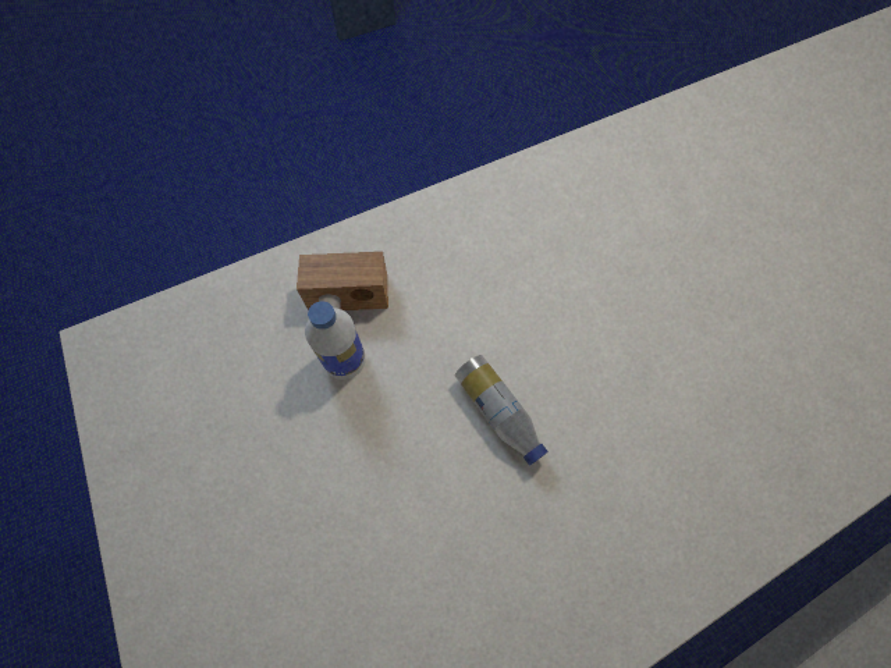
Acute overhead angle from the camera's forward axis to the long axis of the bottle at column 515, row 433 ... 36°
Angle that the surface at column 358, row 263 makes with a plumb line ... 90°
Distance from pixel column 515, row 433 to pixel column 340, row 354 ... 23.9 cm
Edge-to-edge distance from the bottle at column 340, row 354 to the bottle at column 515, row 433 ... 13.0 cm
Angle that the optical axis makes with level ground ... 65°
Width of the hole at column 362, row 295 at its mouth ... 3.4 cm
